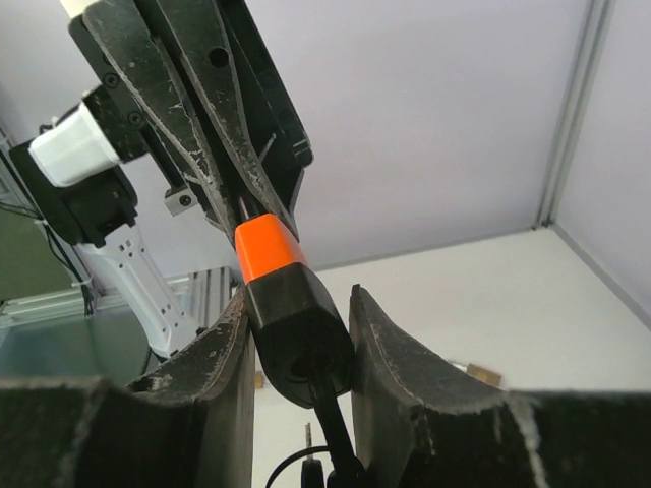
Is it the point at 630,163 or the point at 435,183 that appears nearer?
the point at 630,163

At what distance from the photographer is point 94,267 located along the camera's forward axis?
894 millimetres

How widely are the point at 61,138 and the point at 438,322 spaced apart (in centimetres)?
64.5

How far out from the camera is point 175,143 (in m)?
0.164

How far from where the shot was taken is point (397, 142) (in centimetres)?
85.2

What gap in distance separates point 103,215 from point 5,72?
0.367 meters

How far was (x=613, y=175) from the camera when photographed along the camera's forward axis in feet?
2.626

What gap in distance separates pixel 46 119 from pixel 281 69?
15.70 inches

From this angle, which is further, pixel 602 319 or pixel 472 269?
pixel 472 269

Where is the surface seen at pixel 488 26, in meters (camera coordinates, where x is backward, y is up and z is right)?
(-0.748, 0.369, 0.277)

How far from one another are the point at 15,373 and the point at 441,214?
0.906m

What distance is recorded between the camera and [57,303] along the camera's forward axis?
92.1 cm

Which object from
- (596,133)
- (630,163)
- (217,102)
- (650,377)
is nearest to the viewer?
(217,102)

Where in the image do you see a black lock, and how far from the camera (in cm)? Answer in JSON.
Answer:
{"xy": [292, 315], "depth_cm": 10.9}

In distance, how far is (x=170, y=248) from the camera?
0.917m

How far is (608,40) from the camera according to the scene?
2.474 ft

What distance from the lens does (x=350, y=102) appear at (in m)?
0.787

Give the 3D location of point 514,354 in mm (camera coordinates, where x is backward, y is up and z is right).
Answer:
(-729, -182, 310)
